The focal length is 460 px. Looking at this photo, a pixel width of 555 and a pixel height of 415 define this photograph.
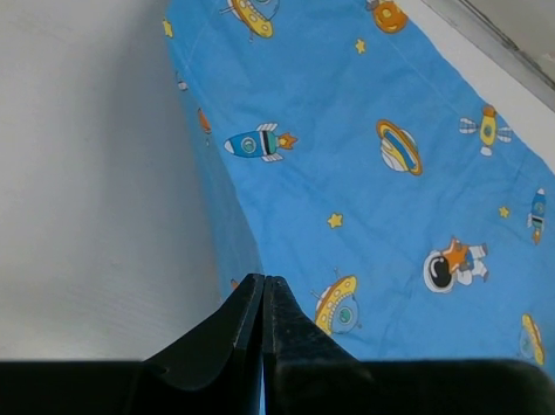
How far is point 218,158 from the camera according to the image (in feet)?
1.022

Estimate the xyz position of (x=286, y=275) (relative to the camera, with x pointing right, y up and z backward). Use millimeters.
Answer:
(6, -49, -330)

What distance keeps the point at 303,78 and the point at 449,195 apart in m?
0.170

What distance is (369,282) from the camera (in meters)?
0.363

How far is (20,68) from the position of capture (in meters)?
0.263

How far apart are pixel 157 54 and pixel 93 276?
0.146 metres

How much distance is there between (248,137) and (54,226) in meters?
0.137

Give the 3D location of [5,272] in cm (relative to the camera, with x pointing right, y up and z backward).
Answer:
(-15.3, -3.7, -25.4)

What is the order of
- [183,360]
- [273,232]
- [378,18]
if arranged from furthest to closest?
[378,18]
[273,232]
[183,360]

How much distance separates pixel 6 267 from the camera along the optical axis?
254 millimetres

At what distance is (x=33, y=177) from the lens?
0.863 ft

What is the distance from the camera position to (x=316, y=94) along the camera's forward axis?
1.146ft

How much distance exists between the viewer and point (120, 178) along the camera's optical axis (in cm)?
28.4

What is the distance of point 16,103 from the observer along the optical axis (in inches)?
10.28

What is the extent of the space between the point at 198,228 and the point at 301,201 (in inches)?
3.16

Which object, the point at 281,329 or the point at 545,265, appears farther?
the point at 545,265

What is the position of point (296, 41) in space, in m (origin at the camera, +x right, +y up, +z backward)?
(0.014, 0.122, -0.343)

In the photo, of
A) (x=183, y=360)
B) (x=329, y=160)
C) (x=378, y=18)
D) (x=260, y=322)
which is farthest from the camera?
(x=378, y=18)

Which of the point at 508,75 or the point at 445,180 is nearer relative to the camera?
the point at 445,180

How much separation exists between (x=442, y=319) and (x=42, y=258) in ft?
1.041

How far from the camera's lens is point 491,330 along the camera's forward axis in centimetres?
42.2

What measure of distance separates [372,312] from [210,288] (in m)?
0.137

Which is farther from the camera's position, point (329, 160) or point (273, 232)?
point (329, 160)
